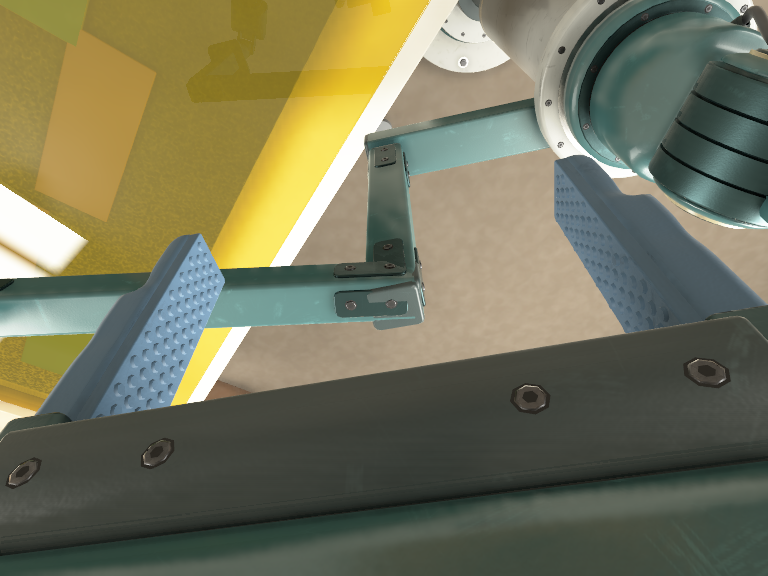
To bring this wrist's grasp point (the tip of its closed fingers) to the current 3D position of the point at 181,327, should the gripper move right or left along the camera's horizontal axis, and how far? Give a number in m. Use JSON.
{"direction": "left", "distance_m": 0.054}

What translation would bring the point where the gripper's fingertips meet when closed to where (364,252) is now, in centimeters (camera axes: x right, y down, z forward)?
(-6.3, -9.9, 144.3)

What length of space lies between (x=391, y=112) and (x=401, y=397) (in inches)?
53.14

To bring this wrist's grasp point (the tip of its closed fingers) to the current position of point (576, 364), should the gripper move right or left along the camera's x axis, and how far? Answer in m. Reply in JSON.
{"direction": "right", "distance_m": 0.027}

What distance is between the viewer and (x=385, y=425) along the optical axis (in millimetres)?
61

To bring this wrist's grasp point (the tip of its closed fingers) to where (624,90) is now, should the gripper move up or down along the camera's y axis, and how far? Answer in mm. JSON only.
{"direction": "up", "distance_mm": 125}

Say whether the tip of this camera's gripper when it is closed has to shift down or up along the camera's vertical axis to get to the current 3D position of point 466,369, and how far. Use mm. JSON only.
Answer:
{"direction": "down", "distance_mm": 31}

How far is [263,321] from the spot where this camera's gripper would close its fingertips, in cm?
15.9

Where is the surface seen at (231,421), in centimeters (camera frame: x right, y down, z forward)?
(-2.1, 1.9, 6.7)

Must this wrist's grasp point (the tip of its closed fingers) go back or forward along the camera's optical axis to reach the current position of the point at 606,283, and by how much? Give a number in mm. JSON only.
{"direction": "back", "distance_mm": 39}

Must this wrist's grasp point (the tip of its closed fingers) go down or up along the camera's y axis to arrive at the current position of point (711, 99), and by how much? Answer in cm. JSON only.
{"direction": "up", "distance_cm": 8.7}

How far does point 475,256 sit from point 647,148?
4.173ft

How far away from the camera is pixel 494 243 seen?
1579 millimetres

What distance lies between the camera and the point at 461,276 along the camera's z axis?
1.659m

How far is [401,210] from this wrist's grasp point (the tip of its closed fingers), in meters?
0.199

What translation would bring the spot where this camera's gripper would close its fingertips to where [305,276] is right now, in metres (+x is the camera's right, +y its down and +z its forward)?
(-0.045, 0.013, 0.134)

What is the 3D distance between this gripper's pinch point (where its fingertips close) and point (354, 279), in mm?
129

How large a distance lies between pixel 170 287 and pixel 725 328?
123mm

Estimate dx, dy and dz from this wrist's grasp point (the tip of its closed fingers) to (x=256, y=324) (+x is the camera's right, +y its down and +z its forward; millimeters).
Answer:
(-75, 42, 138)

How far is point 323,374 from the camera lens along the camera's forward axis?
6.403 feet
